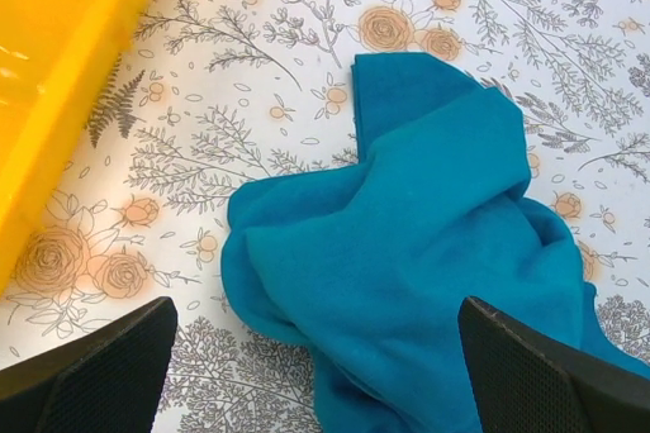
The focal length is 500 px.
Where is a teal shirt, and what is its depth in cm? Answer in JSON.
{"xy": [422, 215], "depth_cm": 20.4}
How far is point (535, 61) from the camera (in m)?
0.36
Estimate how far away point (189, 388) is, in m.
0.27
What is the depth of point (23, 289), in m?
0.28
